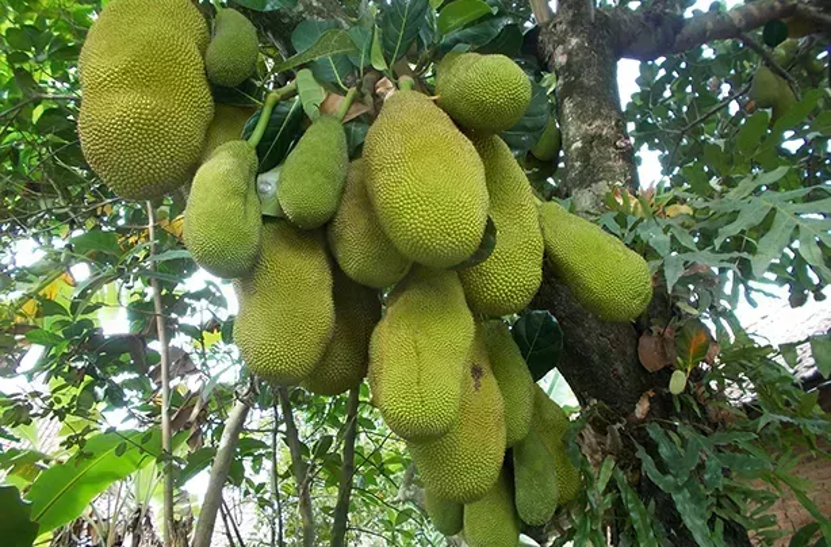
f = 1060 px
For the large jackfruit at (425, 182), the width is 0.21 m.
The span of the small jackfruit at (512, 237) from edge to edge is 0.17 m.
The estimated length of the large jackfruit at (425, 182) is 0.33 m.
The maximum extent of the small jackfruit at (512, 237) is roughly 0.34 m.
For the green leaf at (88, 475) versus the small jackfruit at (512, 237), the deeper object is the green leaf.
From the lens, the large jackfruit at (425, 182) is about 1.91 m away.
